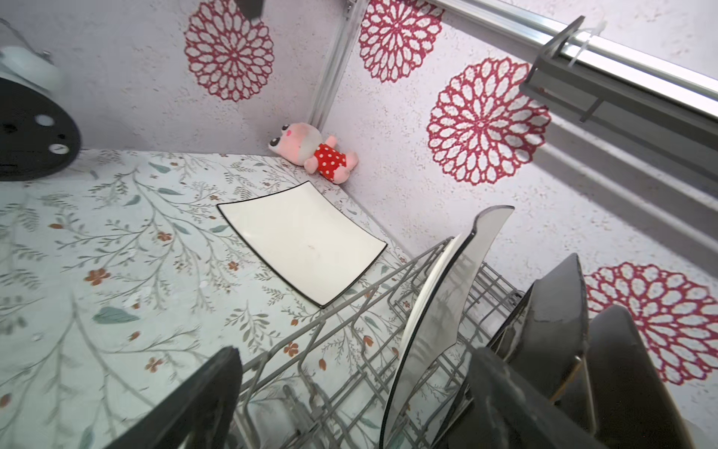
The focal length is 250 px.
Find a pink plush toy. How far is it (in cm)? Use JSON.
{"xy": [300, 145], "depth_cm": 58.4}
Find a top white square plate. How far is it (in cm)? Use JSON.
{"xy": [310, 244], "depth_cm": 43.0}
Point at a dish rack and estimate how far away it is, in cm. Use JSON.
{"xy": [335, 415], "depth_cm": 25.4}
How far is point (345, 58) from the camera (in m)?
0.63
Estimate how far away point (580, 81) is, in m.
0.29
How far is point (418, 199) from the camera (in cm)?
56.8
